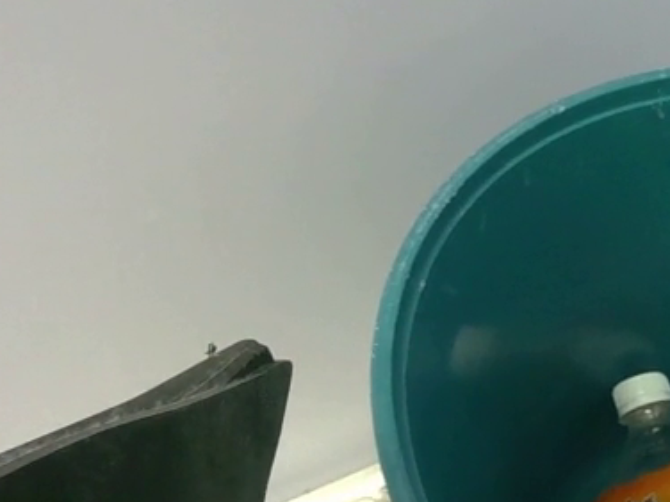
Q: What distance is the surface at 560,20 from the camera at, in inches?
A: About 12.5 inches from the camera.
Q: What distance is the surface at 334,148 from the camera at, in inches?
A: About 13.0 inches from the camera.
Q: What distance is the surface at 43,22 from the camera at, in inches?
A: About 10.6 inches from the camera.
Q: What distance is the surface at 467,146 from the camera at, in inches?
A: About 13.8 inches from the camera.
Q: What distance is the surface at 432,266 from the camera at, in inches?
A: About 9.0 inches from the camera.
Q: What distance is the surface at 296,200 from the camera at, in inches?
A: About 13.5 inches from the camera.
